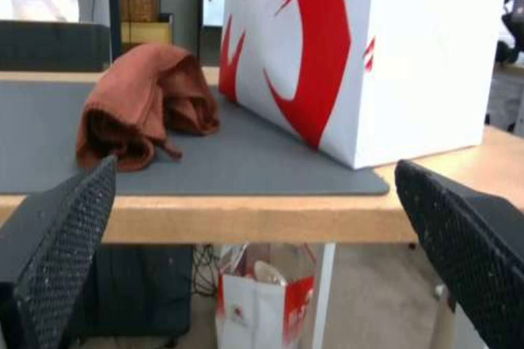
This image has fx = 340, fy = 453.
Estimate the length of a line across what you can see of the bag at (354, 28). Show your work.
Real size ≈ 31.3 cm
Edges: (224, 18), (495, 40)
Size in the image = √((495 − 224)² + (40 − 18)²) = 272 px
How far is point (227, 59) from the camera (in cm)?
48.6
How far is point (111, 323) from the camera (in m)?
1.145
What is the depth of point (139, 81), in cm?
30.0
